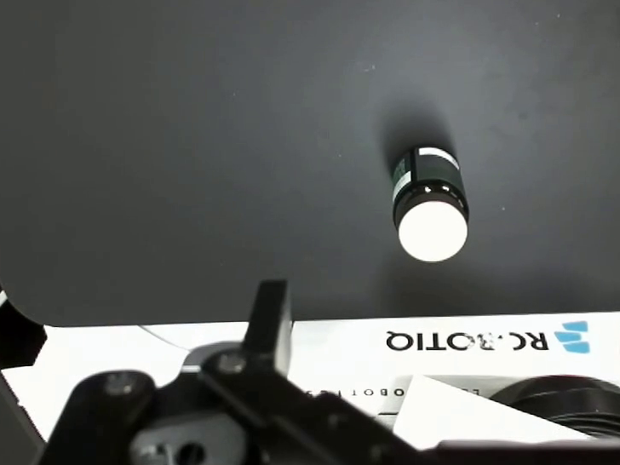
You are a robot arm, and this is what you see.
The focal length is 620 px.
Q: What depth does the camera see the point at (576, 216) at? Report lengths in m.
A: Seen from the camera, the point at (576, 216) lies at a depth of 0.600 metres.
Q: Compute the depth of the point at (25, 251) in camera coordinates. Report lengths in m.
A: The point at (25, 251) is at a depth of 0.696 metres.
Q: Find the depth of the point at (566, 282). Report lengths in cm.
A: The point at (566, 282) is at a depth of 63.8 centimetres.
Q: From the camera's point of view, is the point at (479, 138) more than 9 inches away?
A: yes
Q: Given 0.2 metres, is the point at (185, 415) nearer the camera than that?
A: yes
